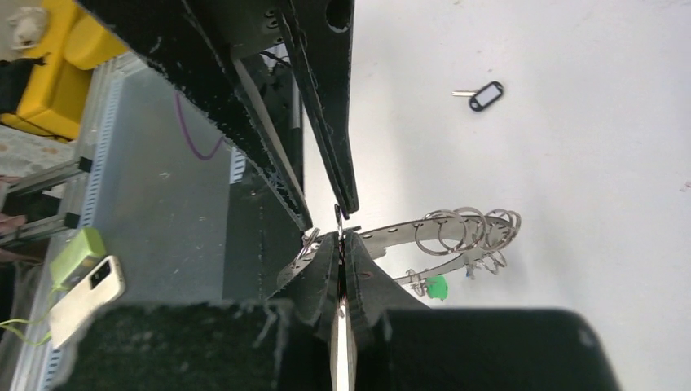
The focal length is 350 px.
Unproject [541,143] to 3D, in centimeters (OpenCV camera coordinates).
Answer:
(22.1, -6.2, 39.5)

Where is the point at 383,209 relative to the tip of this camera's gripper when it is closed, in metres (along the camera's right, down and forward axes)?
(0.048, -0.004, 0.294)

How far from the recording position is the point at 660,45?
1.249 ft

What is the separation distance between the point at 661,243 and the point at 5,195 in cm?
116.9

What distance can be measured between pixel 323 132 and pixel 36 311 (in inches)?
32.31

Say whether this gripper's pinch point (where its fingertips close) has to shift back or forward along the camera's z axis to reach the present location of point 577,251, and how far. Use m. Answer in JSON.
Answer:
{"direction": "forward", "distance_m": 0.197}

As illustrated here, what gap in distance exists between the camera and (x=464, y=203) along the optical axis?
0.407 metres

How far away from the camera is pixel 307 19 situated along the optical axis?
0.093 meters

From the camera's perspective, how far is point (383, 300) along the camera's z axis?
0.258 feet

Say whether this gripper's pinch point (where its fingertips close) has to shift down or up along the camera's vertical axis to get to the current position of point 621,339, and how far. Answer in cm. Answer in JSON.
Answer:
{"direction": "down", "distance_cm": 10.8}

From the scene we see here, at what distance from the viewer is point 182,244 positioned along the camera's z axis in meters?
0.560

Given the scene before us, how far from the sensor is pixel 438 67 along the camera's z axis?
482mm

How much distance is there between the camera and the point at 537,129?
0.402 meters

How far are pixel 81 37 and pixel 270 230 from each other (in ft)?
7.532

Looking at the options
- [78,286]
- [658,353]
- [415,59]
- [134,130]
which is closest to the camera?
[658,353]

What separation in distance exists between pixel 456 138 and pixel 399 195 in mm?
100

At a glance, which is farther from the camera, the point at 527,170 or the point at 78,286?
the point at 78,286

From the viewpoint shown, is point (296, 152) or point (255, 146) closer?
point (255, 146)

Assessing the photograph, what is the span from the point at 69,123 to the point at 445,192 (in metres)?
2.388

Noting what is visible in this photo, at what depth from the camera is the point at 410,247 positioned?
0.414 m

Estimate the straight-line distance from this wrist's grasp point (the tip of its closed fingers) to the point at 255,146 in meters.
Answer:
0.056

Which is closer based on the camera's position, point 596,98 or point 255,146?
point 255,146

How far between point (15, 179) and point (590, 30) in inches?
45.29

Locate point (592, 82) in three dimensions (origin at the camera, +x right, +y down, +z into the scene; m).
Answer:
(0.280, -0.132, 0.395)

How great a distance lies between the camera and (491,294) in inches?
14.33

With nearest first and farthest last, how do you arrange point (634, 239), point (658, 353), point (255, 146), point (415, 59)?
point (255, 146)
point (658, 353)
point (634, 239)
point (415, 59)

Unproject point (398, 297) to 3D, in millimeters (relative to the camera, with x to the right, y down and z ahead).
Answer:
(12, 23, 81)
